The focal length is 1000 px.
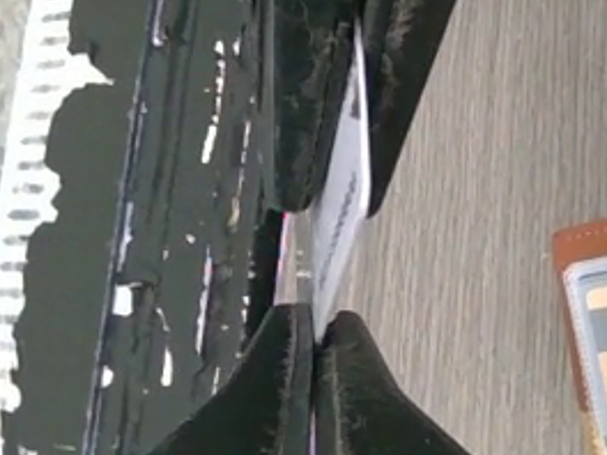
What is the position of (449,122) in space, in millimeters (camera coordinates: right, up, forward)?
(51, 37, 345)

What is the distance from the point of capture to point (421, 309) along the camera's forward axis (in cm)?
33.5

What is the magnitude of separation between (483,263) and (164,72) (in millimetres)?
155

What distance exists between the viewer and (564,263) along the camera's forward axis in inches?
12.20

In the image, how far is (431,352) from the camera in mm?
330

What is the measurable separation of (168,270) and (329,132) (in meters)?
0.267

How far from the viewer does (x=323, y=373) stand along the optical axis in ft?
0.379

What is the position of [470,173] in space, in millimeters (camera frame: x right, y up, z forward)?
(57, 19, 337)

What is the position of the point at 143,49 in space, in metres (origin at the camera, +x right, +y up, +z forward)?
(-0.064, 0.073, 0.406)

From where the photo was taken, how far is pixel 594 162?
0.320 metres

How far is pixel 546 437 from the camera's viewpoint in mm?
308

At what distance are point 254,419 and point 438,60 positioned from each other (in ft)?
0.888

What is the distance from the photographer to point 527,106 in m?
0.334

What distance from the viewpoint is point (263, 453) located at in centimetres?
9.0

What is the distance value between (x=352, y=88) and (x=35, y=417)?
30.9 cm

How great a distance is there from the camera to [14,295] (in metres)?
0.407
